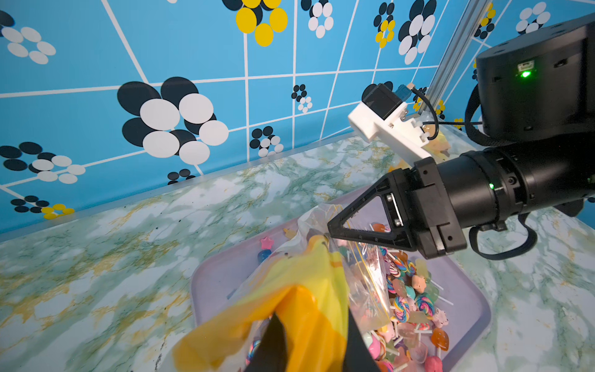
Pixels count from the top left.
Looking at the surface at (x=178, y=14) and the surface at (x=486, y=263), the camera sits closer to the surface at (x=178, y=14).
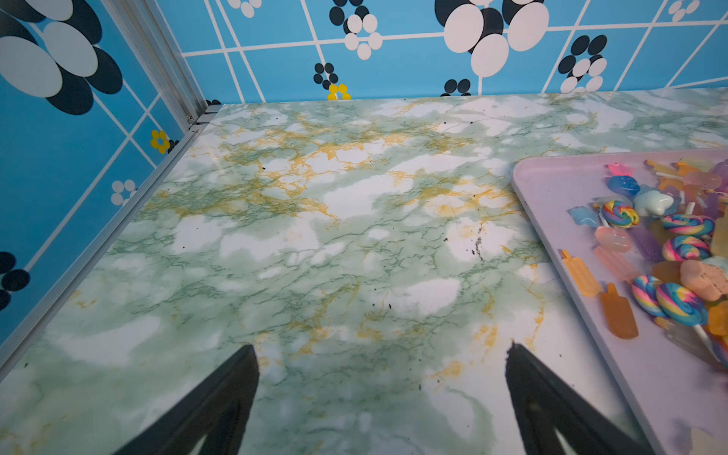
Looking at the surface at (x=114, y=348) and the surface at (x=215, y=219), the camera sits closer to the surface at (x=114, y=348).
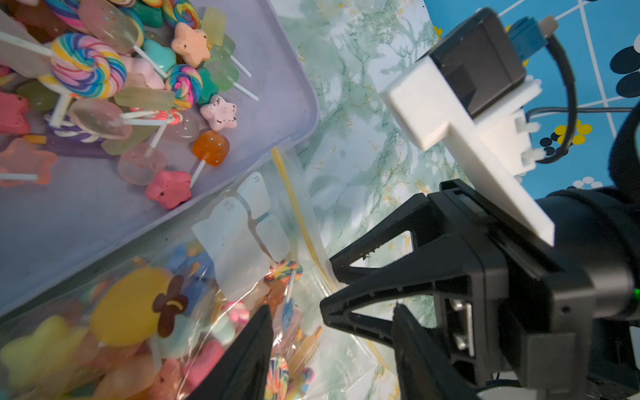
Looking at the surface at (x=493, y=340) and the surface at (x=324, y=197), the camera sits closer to the surface at (x=493, y=340).
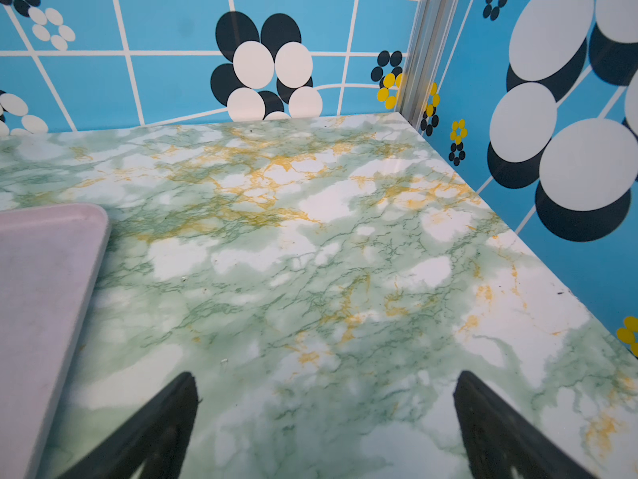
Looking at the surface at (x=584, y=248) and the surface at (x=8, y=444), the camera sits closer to the surface at (x=8, y=444).
